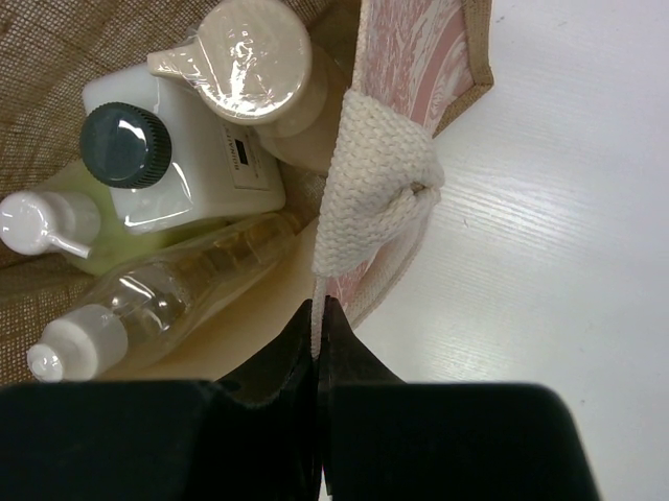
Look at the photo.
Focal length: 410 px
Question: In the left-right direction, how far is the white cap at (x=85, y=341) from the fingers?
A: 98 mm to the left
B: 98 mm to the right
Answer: A

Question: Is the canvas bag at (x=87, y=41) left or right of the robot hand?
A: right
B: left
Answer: B

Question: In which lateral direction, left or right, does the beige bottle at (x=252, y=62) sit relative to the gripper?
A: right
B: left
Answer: B

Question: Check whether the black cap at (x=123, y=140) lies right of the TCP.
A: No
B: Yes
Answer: A

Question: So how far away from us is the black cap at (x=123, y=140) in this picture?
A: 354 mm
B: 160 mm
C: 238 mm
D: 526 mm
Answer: B

